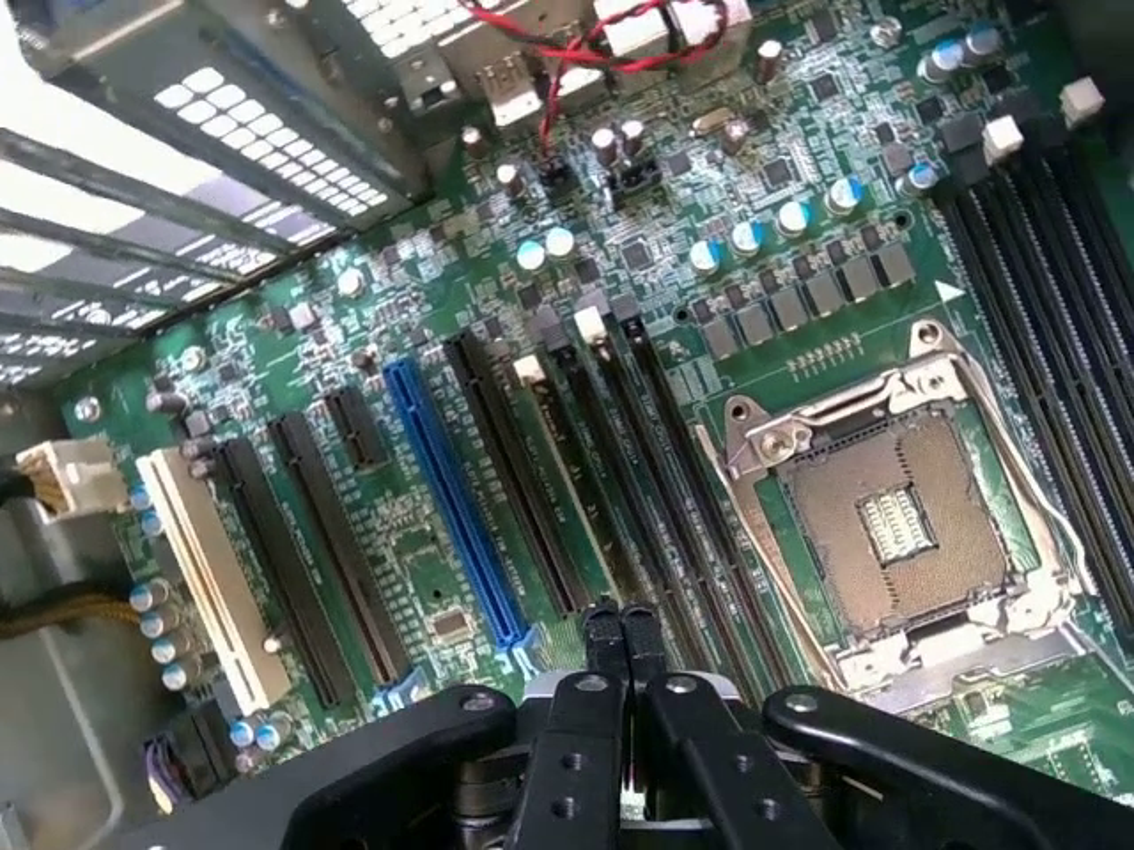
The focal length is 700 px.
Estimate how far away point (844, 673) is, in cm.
20.0
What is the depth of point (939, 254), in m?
0.194
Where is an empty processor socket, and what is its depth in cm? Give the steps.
Location: (886, 523)
Opposite edges: (858, 433), (939, 617)
Size in the image = sqrt((939 - 858)^2 + (617 - 433)^2) = 201 px
True size: about 5.8 cm
Distance from the camera = focal length * true size / size in the image = 700 * 5.8 / 201 = 20.2 cm
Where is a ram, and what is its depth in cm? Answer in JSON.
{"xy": [582, 507], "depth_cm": 20.2}
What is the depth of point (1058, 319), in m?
0.186
